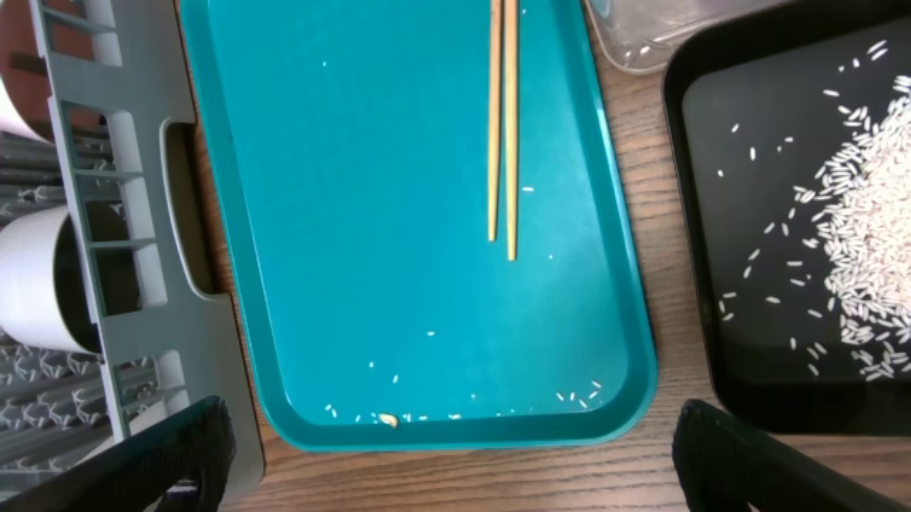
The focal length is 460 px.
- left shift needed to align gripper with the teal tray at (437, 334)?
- yes
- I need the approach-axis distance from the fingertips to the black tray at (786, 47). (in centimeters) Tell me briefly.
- About 17.2 centimetres along the axis.
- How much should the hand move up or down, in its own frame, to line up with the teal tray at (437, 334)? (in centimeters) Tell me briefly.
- It's 11.0 centimetres down.
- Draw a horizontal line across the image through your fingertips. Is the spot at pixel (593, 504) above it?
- No.
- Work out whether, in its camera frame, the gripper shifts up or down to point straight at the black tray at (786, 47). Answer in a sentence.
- Shift up, then it points at the black tray at (786, 47).
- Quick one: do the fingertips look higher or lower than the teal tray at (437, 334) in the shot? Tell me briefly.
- In the shot, the fingertips appear lower than the teal tray at (437, 334).
